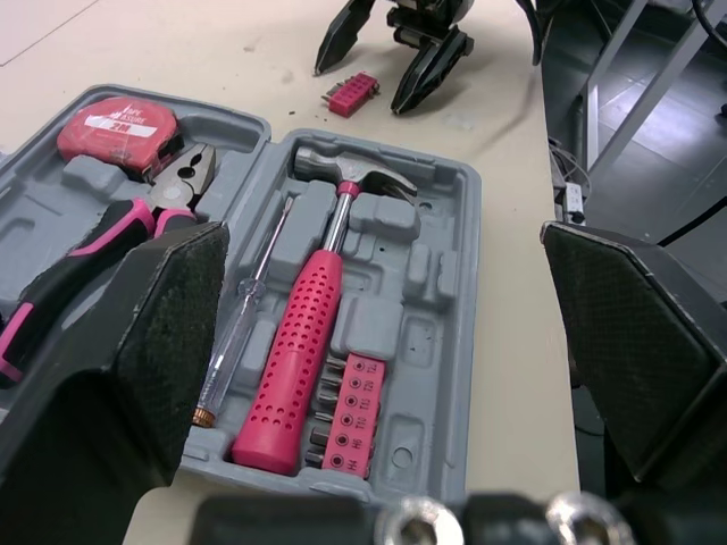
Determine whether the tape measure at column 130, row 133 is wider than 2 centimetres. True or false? True
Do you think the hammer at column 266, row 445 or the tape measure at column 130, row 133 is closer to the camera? The hammer is nearer.
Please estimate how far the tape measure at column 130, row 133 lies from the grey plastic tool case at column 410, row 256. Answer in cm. About 16.5 centimetres apart.
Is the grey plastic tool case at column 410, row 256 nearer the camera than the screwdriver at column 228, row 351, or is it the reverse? The nearer one is the screwdriver.
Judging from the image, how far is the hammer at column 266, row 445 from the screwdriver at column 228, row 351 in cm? ~4.6 centimetres
